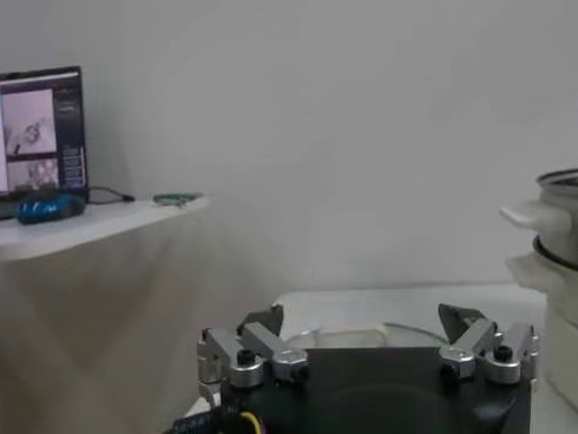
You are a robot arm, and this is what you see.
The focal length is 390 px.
Guess how far the white side handle near <536, 216> is from the lens. (in inches) -> 14
The laptop near <23, 107> — depth, in inches? -> 29
